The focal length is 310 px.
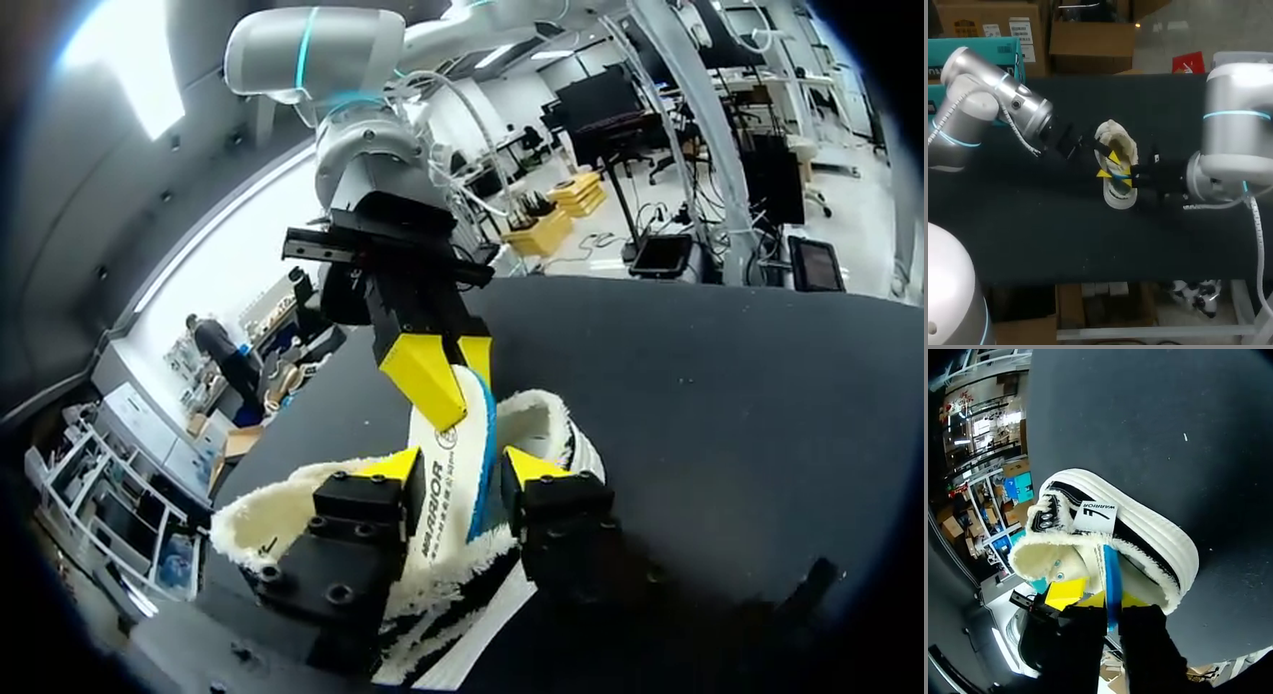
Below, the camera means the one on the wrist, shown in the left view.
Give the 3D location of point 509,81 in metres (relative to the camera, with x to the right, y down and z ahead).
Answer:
(0.952, -5.377, 4.627)

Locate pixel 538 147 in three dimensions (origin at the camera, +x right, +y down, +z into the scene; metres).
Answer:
(1.537, -3.950, 5.282)

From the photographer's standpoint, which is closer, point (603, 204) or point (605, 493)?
point (605, 493)

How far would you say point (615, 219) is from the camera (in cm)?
200.0

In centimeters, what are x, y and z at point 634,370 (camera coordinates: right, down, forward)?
(11.3, 2.1, 18.0)

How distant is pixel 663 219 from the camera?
38.69 inches

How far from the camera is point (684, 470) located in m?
0.115

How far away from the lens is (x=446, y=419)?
12.2 centimetres

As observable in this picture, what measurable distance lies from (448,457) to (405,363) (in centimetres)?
4.3

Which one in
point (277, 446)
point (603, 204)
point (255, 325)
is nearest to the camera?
point (277, 446)

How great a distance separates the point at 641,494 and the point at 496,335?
0.685 feet

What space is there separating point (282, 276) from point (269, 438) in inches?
170.34

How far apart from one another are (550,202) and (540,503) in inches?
96.95

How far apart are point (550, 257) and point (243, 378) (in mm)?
3700

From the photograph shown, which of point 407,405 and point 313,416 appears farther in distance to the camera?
point 313,416

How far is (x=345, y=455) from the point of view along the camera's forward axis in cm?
29.5

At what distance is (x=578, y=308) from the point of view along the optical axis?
263 millimetres

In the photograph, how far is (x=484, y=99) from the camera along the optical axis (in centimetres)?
465.8

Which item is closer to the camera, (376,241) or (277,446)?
(376,241)

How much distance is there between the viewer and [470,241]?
1.912 metres

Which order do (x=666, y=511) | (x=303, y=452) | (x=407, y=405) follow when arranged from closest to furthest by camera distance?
(x=666, y=511) < (x=407, y=405) < (x=303, y=452)

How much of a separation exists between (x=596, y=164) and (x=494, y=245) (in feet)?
7.078

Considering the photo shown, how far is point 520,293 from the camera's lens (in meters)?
0.342
